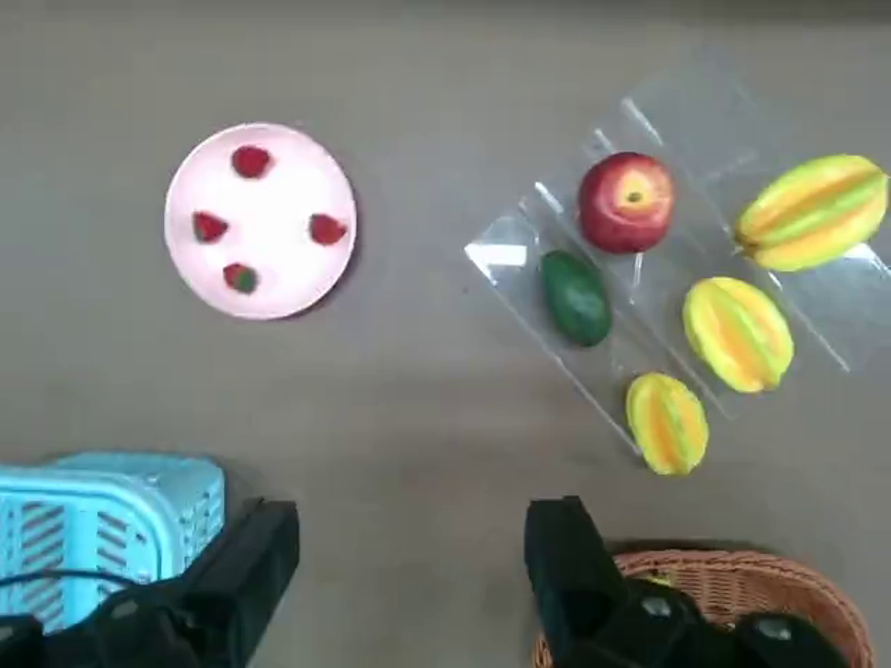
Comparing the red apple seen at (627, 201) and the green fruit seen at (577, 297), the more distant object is the green fruit.
